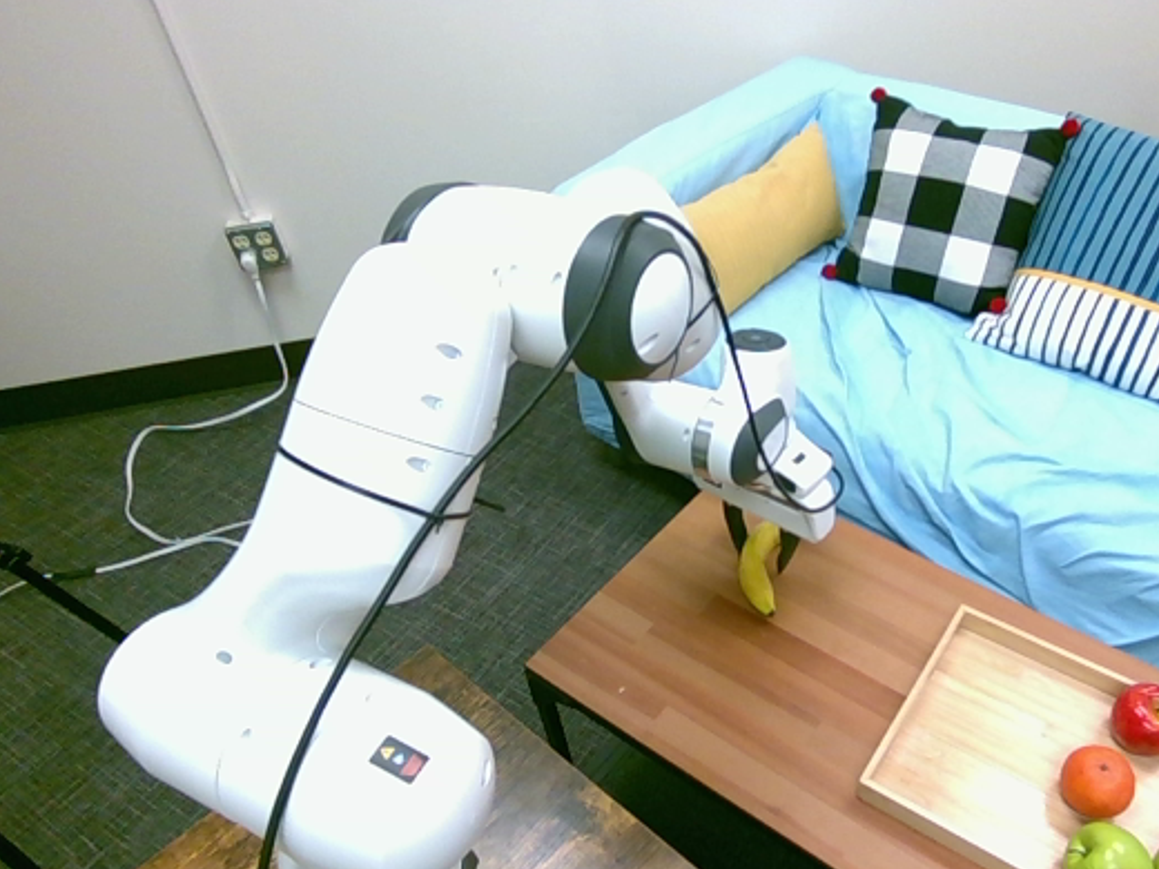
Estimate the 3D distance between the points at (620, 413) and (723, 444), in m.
0.111
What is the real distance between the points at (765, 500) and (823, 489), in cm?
8.2
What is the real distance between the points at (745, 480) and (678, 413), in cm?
10.1
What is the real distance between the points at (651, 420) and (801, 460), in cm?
20.1
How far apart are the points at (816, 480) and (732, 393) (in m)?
0.168
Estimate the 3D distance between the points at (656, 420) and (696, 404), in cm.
4.6
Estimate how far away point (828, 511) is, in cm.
109.0
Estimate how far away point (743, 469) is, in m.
0.942
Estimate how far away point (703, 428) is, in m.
0.945
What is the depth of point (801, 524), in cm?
110.4
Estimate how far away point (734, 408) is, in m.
0.944
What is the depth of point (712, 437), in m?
0.941
